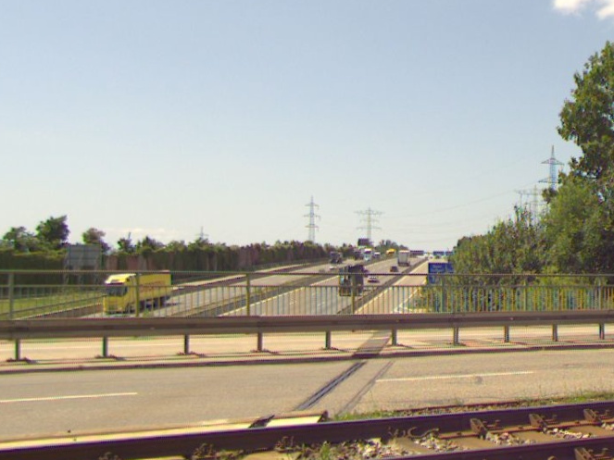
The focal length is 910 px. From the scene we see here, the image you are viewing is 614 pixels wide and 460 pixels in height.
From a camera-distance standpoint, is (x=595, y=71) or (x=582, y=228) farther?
(x=595, y=71)

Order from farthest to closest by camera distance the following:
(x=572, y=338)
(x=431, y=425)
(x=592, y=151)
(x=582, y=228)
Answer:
(x=592, y=151) → (x=582, y=228) → (x=572, y=338) → (x=431, y=425)

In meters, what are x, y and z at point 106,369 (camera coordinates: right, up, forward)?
(-3.07, -2.11, 14.92)

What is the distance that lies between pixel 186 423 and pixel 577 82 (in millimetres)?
27628

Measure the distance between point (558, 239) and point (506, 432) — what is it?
2244 cm

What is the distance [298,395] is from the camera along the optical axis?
11.4 m

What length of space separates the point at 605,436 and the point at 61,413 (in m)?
5.80

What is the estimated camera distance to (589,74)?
33294mm

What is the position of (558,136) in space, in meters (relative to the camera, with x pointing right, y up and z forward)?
(9.59, 3.44, 33.75)

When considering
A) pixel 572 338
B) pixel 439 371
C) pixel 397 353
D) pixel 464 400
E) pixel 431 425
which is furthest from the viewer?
pixel 572 338

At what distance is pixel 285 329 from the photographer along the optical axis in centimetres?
1668

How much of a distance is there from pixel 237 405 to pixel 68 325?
223 inches

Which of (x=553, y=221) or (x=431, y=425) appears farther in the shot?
(x=553, y=221)

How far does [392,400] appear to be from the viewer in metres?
10.6

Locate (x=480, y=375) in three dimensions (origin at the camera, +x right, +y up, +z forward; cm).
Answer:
(258, -208, 1329)

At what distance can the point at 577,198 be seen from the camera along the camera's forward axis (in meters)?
30.2

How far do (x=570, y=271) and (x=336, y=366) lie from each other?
52.7 ft

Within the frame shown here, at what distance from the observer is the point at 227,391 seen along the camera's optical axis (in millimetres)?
11809

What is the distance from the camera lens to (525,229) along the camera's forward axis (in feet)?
102

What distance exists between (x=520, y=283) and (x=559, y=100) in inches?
398

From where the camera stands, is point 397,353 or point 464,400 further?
point 397,353

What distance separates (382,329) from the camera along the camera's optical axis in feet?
57.1

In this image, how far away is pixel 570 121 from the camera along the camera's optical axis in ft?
110
